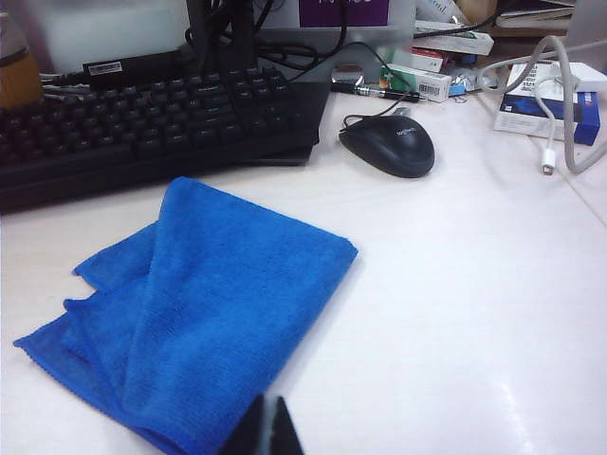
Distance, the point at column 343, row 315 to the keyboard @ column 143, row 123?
Approximately 26.8 centimeters.

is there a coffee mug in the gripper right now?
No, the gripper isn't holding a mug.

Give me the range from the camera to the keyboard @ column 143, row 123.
Approximately 40.3 centimeters.

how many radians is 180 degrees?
180 degrees is pi radians, about 3.14.

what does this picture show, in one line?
A cluttered white desk with a blue cloth, a black keyboard and a black mouse, seen from a gripper camera.

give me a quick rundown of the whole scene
A white desk has a loosely folded blue cloth in the foreground and a clear area to its right. Behind the cloth are a black keyboard and a black mouse, with cables, small boxes and other clutter along the back. A dark gripper tip pokes in at the bottom edge.

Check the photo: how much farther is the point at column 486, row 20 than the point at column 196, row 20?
Approximately 12.6 centimeters.

